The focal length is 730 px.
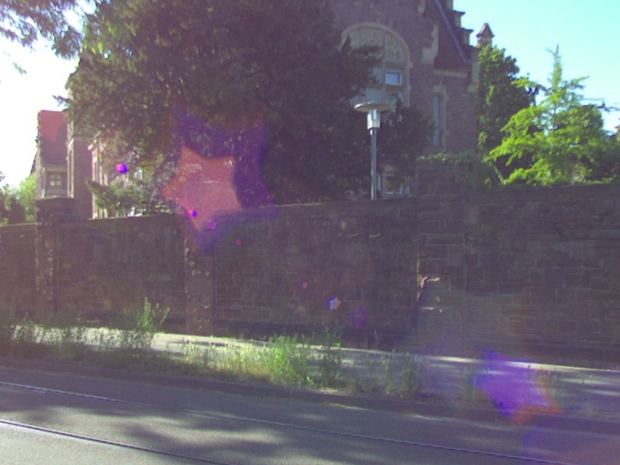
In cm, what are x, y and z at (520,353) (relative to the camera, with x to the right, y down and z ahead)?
(279, 158, 986)

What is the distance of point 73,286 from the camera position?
15508mm

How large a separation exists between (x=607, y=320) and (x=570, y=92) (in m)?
41.3

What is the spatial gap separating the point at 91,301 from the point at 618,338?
33.9ft

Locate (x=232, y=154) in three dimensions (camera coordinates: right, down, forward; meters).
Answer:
(-2.32, -2.24, 21.41)

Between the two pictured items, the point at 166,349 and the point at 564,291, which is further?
the point at 166,349

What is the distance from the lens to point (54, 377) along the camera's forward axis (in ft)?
32.4

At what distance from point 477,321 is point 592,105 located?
39.5m

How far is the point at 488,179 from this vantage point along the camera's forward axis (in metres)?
11.0

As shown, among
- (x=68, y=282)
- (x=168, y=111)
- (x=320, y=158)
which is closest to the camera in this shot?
(x=68, y=282)

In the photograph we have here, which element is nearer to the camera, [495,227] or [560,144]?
[495,227]

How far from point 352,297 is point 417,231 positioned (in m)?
1.49

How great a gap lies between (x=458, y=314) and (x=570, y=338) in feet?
4.99

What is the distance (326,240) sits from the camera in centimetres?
1177

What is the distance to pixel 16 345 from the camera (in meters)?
10.8

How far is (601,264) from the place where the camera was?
9428 mm

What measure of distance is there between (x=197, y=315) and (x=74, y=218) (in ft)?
16.0

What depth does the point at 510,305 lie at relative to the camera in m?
10.1

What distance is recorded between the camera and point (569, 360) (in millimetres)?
9504

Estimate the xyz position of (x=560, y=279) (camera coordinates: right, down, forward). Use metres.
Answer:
(3.26, 0.60, 9.72)

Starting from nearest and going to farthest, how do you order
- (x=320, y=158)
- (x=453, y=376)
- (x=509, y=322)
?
1. (x=453, y=376)
2. (x=509, y=322)
3. (x=320, y=158)

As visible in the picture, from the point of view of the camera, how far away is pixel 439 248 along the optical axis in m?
10.6

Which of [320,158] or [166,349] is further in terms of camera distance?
[320,158]
